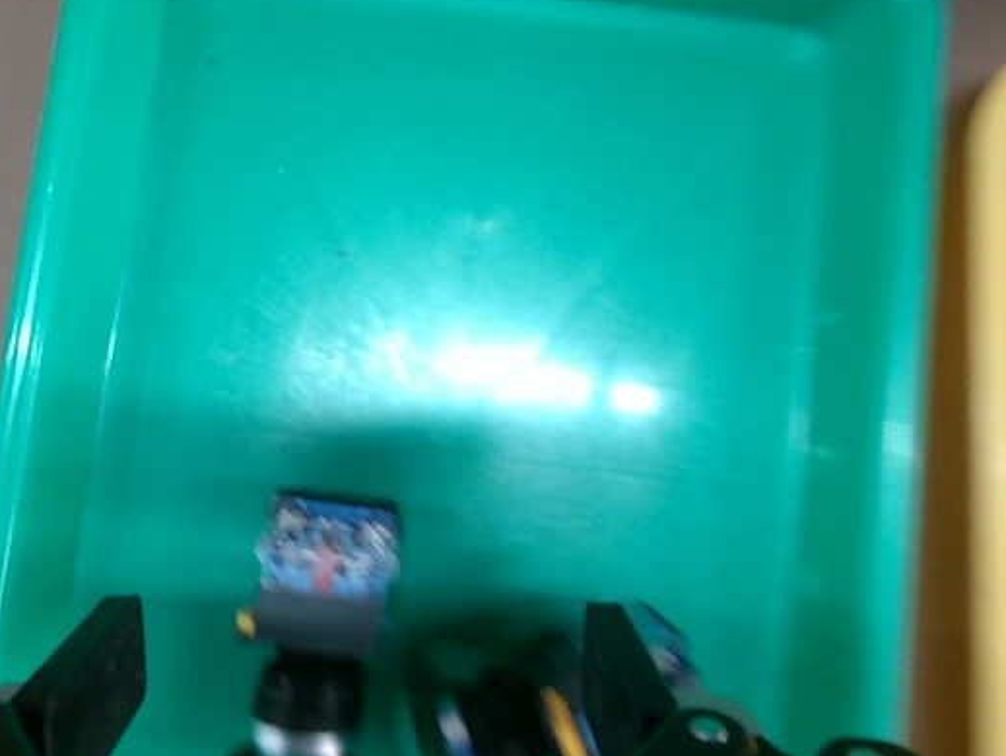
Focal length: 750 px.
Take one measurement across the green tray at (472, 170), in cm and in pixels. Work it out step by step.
Real size ≈ 25.3 cm
Edge pixels: (7, 328), (921, 381)
Size in pixels = √((921 - 7)² + (381 - 328)²) = 916 px
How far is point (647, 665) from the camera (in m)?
0.121
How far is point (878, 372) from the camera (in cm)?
21.3
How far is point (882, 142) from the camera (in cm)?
22.2
